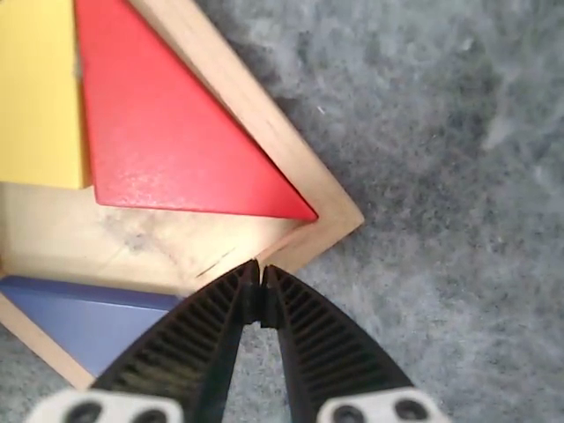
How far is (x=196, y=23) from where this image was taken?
109 millimetres

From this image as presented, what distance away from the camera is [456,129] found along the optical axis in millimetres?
121

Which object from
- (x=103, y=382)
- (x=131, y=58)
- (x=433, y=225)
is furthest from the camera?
(x=433, y=225)

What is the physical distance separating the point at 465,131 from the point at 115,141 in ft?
0.345

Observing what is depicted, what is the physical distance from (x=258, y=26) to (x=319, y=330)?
0.280ft

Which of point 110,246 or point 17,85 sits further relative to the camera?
point 110,246

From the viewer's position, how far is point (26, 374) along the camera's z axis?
0.512 feet

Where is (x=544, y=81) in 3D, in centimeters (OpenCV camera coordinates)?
(7.4, -3.8, 11.6)

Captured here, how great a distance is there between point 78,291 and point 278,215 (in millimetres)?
79

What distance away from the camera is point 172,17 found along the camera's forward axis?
4.30 inches

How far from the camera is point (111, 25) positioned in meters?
0.108

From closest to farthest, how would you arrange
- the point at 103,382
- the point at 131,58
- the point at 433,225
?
the point at 103,382 → the point at 131,58 → the point at 433,225

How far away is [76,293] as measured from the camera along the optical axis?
14.1 cm

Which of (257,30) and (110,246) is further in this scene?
(110,246)

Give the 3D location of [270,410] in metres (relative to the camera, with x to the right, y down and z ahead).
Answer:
(-0.008, 0.078, 0.157)

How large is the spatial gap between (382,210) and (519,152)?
0.045 m

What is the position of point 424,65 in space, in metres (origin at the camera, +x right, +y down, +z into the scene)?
(0.039, -0.042, 0.116)

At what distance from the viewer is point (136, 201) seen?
123mm

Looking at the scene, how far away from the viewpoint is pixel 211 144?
0.383ft

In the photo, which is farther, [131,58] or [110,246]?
[110,246]

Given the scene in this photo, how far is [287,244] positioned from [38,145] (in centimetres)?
8.0

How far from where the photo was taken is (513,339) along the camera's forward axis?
0.143 m
